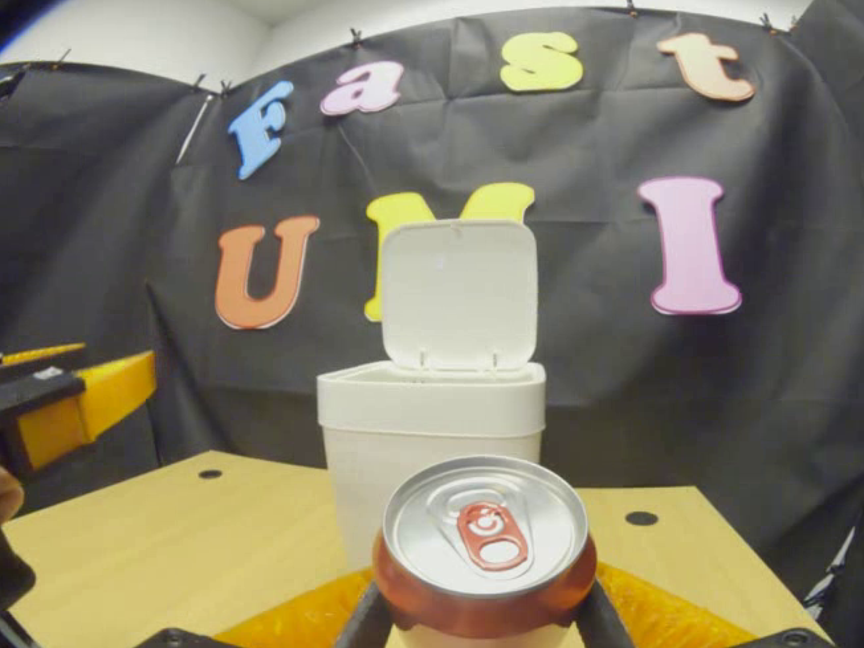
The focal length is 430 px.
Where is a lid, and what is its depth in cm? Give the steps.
Location: (459, 278)
Edges: (382, 295), (537, 295)
Apparent span = 537 − 382 = 155 px
Real span ≈ 18.5 cm
Depth = focal length × real span / apparent span = 430 × 18.5 / 155 = 51.3 cm
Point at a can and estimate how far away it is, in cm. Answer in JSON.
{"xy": [481, 547], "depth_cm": 10.1}
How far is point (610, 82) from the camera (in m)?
0.676
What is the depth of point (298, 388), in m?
0.850
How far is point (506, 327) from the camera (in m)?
0.486
